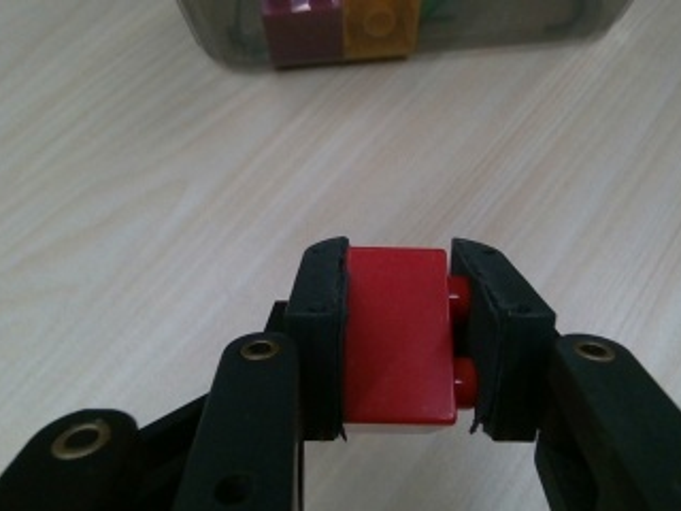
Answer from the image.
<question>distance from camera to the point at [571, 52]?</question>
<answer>20.7 cm</answer>
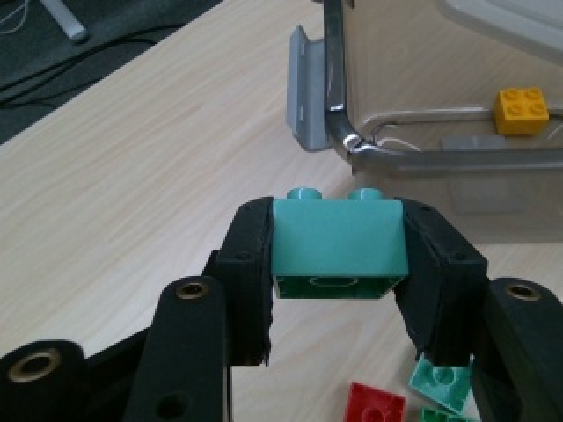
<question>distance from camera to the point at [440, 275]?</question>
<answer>7.3 cm</answer>
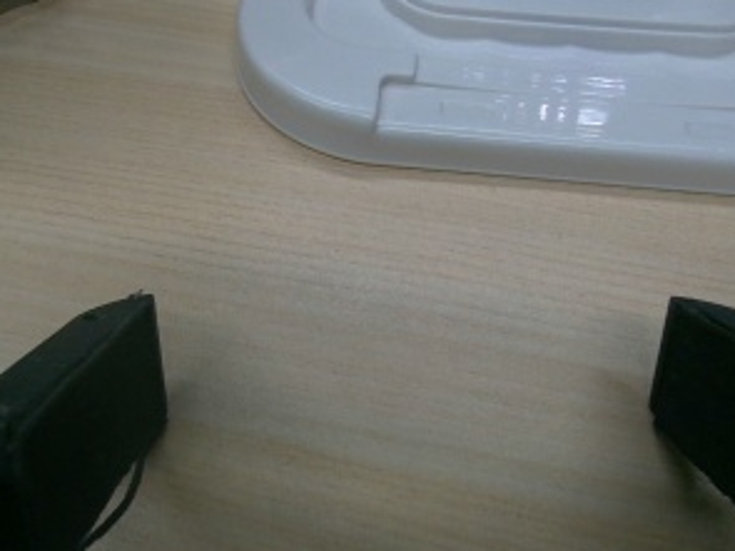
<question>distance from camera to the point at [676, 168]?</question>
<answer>11.8 cm</answer>
